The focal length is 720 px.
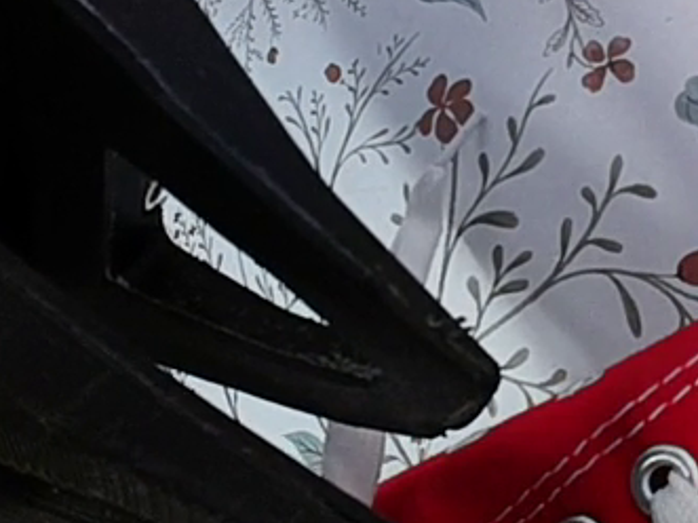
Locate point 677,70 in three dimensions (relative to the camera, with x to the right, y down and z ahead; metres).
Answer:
(0.070, -0.041, 0.140)

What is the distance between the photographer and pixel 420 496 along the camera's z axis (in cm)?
10.6

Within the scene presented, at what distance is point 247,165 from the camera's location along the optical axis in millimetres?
80

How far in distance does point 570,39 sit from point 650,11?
21 mm

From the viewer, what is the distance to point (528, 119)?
0.543 feet

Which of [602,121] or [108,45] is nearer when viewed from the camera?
[108,45]

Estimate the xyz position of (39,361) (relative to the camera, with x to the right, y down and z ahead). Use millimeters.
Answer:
(-27, 9, 58)

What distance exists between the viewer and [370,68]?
208 mm

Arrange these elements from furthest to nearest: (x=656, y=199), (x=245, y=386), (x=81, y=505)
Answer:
(x=656, y=199) > (x=245, y=386) > (x=81, y=505)

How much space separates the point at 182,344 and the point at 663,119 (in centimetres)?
10.7

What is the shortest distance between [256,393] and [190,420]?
0.043m

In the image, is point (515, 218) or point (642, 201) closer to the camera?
point (642, 201)

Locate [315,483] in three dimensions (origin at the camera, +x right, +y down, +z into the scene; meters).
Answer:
(-0.004, 0.021, 0.067)

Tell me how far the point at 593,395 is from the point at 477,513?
0.024 m

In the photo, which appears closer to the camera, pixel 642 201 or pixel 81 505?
pixel 81 505

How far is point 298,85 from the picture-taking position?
23.1cm

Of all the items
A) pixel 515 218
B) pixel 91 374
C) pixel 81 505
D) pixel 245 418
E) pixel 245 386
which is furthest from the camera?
pixel 245 418

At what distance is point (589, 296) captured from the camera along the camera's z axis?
146mm

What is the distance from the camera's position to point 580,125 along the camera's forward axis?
0.155 m

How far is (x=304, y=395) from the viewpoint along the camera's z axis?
101 mm

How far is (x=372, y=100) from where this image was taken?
205mm
